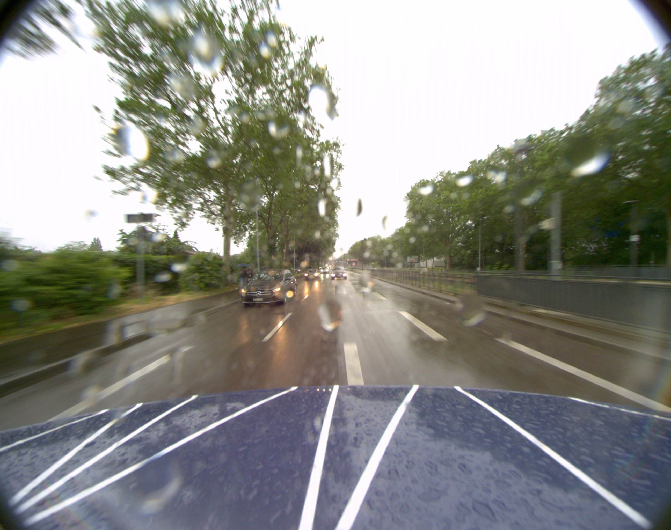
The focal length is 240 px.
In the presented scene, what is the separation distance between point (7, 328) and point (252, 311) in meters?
5.71

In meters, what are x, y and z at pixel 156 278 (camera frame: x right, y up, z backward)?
(-12.37, -0.77, -16.17)

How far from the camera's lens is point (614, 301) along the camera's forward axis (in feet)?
14.2

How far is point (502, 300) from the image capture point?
715cm

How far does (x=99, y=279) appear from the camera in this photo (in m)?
6.89

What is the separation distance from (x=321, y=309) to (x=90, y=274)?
7119 mm

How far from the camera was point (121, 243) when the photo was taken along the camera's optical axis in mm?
31300

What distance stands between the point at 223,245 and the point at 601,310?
17421 mm

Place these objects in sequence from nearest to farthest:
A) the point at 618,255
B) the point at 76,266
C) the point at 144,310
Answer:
the point at 76,266
the point at 144,310
the point at 618,255

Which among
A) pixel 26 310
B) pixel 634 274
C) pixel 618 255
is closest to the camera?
pixel 26 310

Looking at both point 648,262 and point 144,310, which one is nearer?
point 144,310

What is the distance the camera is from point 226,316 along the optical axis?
850cm

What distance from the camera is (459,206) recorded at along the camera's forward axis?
1566 inches

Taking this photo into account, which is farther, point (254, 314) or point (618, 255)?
point (618, 255)

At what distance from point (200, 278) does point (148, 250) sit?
25736 millimetres

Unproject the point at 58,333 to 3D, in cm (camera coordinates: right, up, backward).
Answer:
(-686, -161, -580)

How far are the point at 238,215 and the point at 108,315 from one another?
2374cm

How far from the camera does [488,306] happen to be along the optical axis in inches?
301

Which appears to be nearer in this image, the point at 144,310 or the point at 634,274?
the point at 144,310

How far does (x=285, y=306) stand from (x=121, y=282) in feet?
17.7

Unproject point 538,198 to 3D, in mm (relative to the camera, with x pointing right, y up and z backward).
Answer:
(25980, 8923, -30312)

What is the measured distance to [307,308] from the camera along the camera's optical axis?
9.51 metres

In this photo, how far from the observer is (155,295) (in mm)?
10200
